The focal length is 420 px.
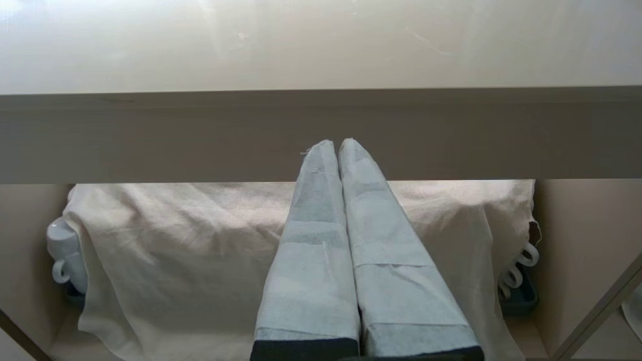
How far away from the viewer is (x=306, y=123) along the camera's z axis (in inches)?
13.41

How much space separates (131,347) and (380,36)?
609 millimetres

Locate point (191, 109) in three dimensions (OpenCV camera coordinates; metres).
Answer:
(-0.102, -0.056, 0.329)

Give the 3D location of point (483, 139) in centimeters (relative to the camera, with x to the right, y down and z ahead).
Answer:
(13.5, -3.4, 35.7)

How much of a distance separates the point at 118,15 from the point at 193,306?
45.4 cm

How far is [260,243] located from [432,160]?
342mm

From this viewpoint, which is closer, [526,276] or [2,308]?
[2,308]

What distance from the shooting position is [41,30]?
0.40 metres

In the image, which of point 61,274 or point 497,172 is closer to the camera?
point 497,172

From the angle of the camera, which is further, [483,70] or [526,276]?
[526,276]

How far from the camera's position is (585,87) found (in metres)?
0.32

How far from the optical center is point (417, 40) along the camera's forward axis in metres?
0.38

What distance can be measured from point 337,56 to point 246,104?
0.09 m

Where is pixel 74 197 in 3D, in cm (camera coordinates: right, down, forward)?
(-39.5, 2.7, 65.9)

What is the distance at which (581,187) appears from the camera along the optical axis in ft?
1.91

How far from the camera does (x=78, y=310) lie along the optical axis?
2.338ft

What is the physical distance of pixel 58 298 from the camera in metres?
0.68

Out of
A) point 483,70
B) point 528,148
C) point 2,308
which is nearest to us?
point 483,70

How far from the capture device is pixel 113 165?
37.5cm

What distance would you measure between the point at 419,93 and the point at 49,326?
68.9cm

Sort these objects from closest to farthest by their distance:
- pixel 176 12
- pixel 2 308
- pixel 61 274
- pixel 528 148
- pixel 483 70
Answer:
pixel 483 70 < pixel 528 148 < pixel 176 12 < pixel 2 308 < pixel 61 274

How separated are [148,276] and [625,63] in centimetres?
65.1

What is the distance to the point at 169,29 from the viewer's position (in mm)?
402
